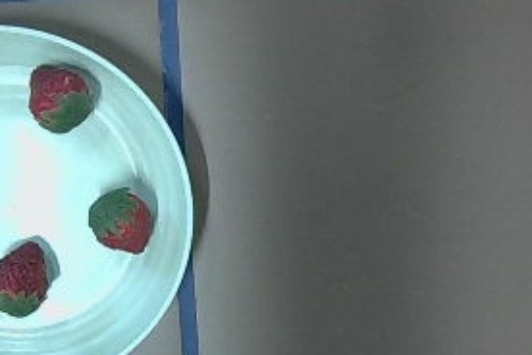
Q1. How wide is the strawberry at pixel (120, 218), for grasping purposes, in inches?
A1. The span of the strawberry at pixel (120, 218) from edge to edge is 1.4 in.

